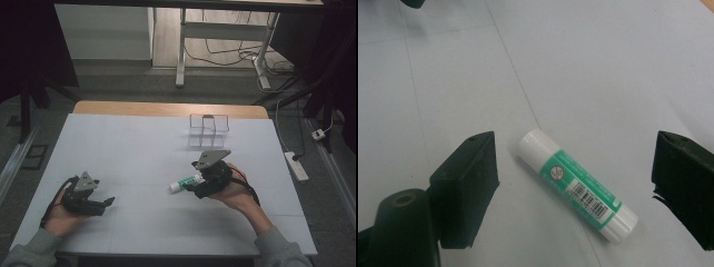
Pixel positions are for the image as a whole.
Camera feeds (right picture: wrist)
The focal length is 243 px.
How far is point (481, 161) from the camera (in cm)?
8.2
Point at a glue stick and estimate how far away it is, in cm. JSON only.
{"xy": [576, 185], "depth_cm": 16.2}
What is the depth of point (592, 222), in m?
0.16
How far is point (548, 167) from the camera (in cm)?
16.7
